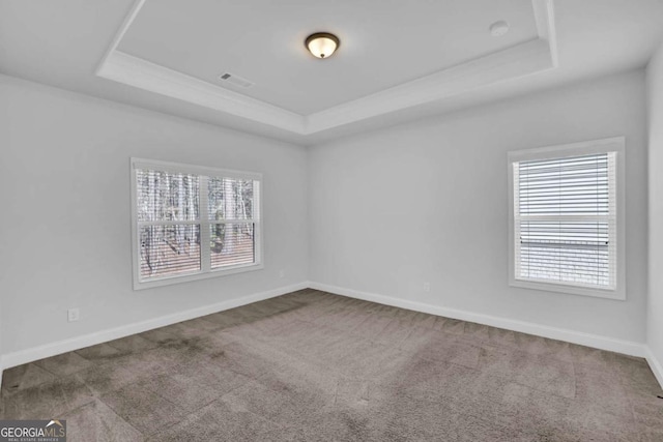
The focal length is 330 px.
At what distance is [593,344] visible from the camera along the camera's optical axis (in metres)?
3.22

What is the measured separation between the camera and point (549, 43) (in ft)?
8.76

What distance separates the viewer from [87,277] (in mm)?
3383

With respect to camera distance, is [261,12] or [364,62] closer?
[261,12]

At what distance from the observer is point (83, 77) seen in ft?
9.83

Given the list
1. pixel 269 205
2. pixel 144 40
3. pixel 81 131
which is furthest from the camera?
pixel 269 205

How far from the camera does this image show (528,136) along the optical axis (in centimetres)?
357

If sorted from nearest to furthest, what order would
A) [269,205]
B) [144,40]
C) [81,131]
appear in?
1. [144,40]
2. [81,131]
3. [269,205]

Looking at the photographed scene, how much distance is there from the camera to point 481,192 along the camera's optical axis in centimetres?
393

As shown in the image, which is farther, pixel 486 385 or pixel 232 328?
pixel 232 328

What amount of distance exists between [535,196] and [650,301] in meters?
1.34

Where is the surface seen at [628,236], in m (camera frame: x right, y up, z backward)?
(2.76, -0.14, -3.03)

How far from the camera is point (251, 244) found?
5047mm

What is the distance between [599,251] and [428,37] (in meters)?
2.63

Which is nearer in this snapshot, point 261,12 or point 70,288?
point 261,12

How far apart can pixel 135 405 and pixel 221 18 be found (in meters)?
2.94

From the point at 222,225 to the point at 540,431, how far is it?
408 cm

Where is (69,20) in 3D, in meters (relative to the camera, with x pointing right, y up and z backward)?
(-1.79, 1.37, -2.23)

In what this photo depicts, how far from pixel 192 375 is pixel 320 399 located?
1.15m

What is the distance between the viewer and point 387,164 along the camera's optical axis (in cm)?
477

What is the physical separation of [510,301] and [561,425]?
1813 millimetres

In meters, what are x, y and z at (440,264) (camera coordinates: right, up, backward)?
(1.44, -0.57, -4.29)

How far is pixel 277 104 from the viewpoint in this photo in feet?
14.5
